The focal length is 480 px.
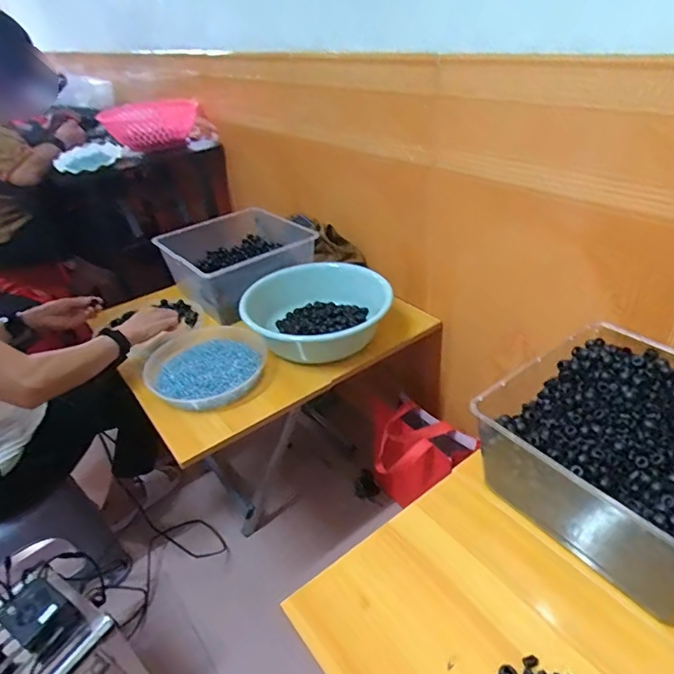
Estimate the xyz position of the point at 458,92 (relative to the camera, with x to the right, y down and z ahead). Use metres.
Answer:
(0.194, -0.389, 0.768)

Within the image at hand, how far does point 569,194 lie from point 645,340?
0.803 ft

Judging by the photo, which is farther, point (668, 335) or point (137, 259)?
point (137, 259)

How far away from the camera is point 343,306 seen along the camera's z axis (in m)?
1.054

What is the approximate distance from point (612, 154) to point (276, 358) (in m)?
0.637

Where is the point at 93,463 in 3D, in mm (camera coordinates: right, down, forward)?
(-697, 362, 1378)

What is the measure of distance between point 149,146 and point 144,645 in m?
1.259

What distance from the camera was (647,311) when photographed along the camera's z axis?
679mm

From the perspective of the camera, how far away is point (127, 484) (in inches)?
49.31

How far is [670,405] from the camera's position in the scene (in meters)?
0.616

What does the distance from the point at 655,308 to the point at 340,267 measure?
0.565 metres

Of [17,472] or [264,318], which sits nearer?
[17,472]

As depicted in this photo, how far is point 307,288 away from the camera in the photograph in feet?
3.406

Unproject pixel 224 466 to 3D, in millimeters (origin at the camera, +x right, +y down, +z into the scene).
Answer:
(-311, 358, 1333)

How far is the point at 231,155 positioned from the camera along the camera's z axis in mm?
1507

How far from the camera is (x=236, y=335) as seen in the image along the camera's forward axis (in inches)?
40.15

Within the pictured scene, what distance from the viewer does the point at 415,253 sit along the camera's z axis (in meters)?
1.039

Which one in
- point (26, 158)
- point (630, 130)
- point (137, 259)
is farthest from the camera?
point (137, 259)

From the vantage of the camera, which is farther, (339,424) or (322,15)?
(322,15)

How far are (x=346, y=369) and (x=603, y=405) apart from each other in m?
0.438

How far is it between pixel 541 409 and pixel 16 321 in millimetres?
982

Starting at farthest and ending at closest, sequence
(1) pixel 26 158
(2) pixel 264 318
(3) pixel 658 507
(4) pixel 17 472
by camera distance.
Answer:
(1) pixel 26 158
(2) pixel 264 318
(4) pixel 17 472
(3) pixel 658 507

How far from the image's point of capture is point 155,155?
1436 mm
